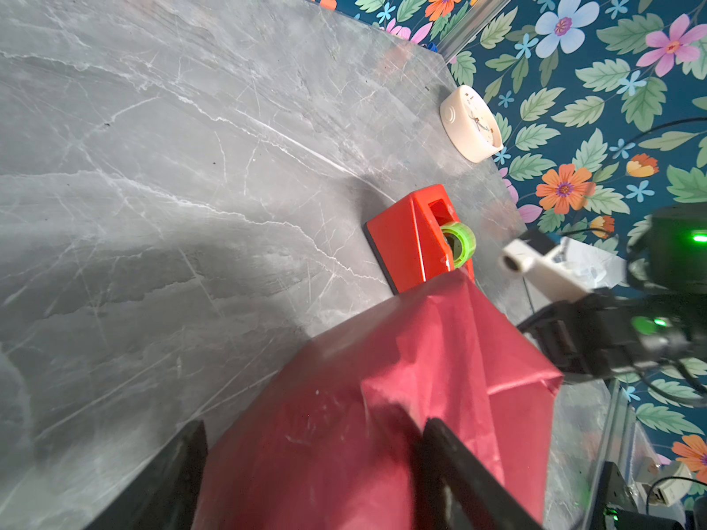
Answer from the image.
1. I'm aiming for the green tape roll: left or right from here?
right
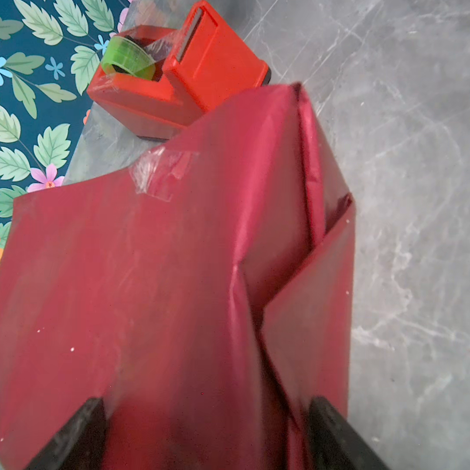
2. I'm aiming for the red tape dispenser: left or right from here?
left
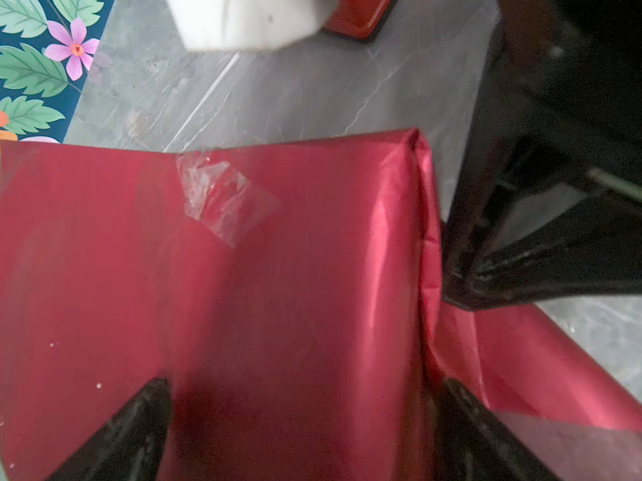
3. I'm aiming for the glossy red wrapping paper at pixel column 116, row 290: left or right from here?
left
